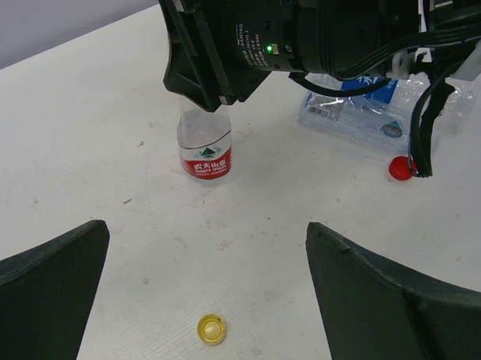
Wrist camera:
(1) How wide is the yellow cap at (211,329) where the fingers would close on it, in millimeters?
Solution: Something like 30mm.
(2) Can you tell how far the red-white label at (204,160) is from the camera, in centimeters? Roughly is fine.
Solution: It's roughly 40cm from the lens.
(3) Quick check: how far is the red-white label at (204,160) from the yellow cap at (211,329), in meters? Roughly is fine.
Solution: Approximately 0.19m.
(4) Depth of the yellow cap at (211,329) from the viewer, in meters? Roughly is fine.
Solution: The depth is 0.36m.
